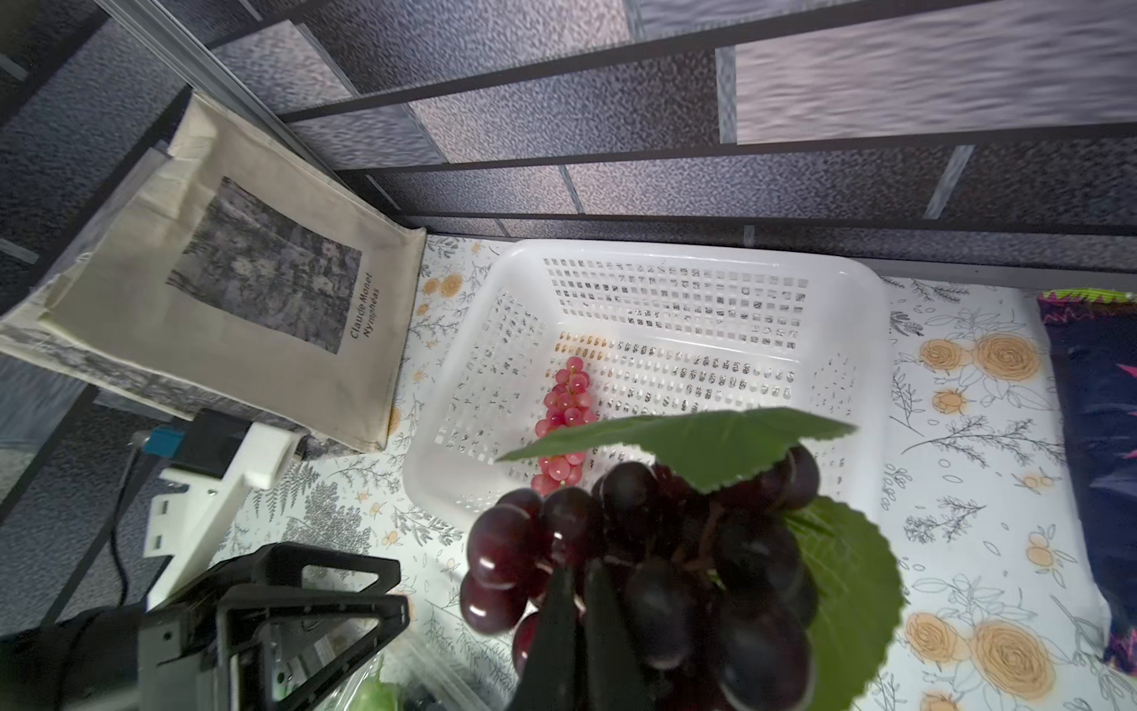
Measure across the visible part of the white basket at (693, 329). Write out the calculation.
Real size ≈ 35.7 cm
Opposite edges: (436, 383), (887, 383)
Size in the image = 887 − 436 = 451 px
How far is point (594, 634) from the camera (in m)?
0.072
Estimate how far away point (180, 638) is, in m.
0.177
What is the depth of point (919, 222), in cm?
36.4
